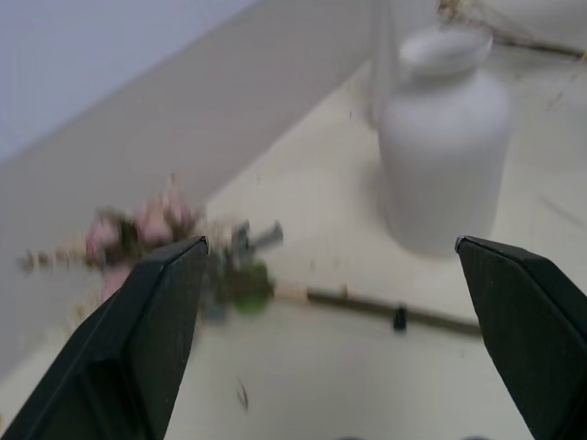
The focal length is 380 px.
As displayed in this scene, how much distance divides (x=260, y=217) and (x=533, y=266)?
11.13 inches

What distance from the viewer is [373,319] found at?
0.838 feet

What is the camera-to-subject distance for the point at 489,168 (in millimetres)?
227

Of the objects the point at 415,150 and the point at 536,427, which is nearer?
the point at 536,427

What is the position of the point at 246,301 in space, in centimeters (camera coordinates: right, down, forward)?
(-3.4, 5.8, 27.3)

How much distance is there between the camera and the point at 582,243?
0.252 m

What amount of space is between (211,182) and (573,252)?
0.320 metres

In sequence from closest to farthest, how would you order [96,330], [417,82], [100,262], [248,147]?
1. [96,330]
2. [417,82]
3. [100,262]
4. [248,147]

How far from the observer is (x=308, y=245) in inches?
12.28

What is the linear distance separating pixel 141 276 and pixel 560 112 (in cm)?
39.0

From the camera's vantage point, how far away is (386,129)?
0.218 m

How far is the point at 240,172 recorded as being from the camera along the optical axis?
15.79 inches

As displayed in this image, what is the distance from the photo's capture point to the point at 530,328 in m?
0.073

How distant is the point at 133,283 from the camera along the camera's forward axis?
7.2cm

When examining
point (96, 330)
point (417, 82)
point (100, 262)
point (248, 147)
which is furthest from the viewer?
point (248, 147)

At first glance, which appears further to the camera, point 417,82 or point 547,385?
point 417,82

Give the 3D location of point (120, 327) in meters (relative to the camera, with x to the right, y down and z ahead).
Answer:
(-0.028, 0.018, 0.062)

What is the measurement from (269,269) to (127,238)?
10.9 cm

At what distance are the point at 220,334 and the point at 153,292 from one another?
223mm

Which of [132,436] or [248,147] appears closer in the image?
[132,436]

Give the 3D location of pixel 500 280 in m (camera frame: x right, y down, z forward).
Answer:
(0.046, 0.014, 0.084)

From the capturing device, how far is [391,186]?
0.786 ft

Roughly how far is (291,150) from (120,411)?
1.174 ft
